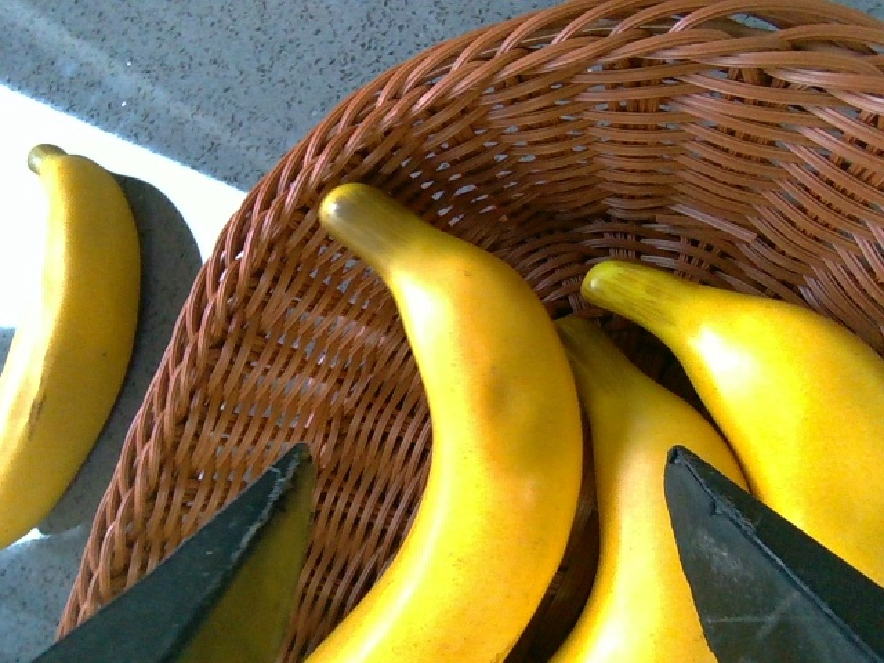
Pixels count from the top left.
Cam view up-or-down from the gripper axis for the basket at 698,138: up
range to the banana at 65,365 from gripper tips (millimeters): 201
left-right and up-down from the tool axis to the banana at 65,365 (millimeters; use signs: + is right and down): -161, 51
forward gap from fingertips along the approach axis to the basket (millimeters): 68
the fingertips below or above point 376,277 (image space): below
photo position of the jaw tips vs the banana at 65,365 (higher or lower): lower
